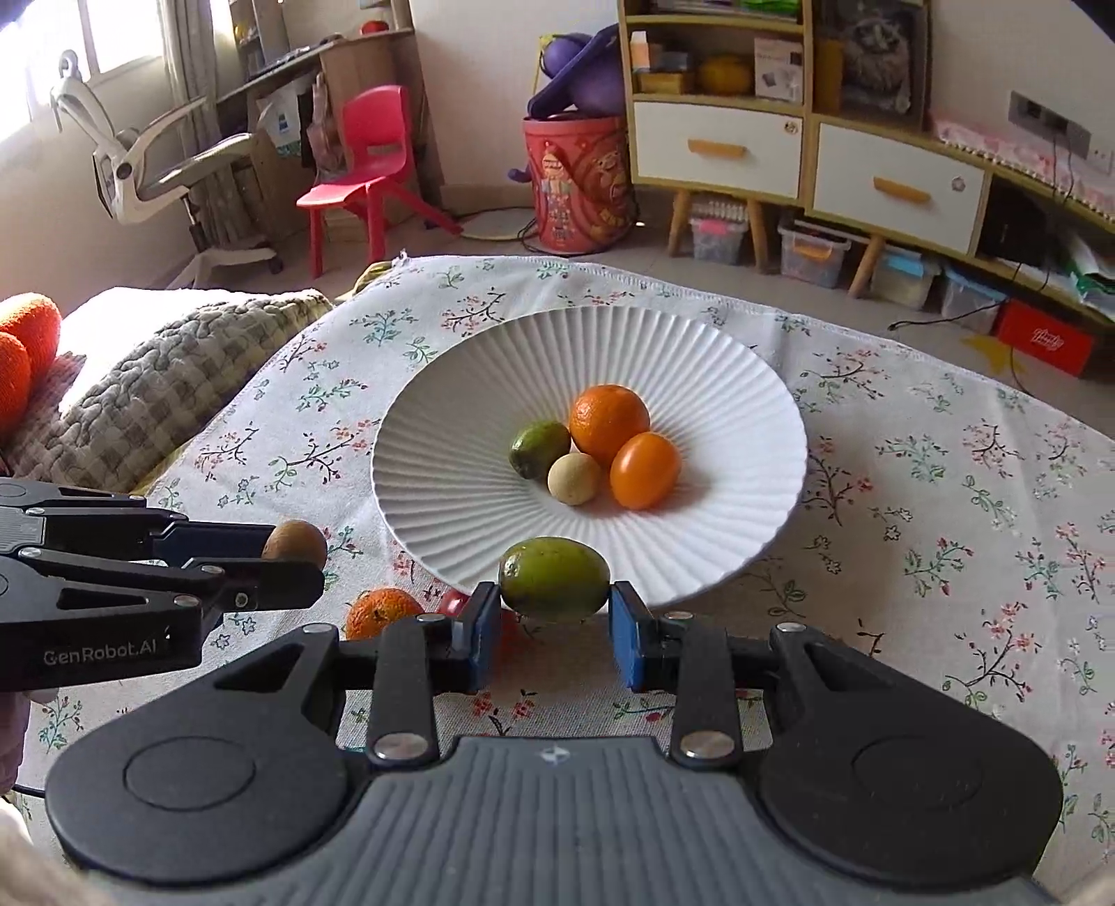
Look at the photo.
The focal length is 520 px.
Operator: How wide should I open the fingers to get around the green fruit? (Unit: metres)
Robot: Approximately 0.031 meters
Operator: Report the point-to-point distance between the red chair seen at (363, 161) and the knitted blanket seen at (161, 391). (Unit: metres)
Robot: Approximately 1.258 meters
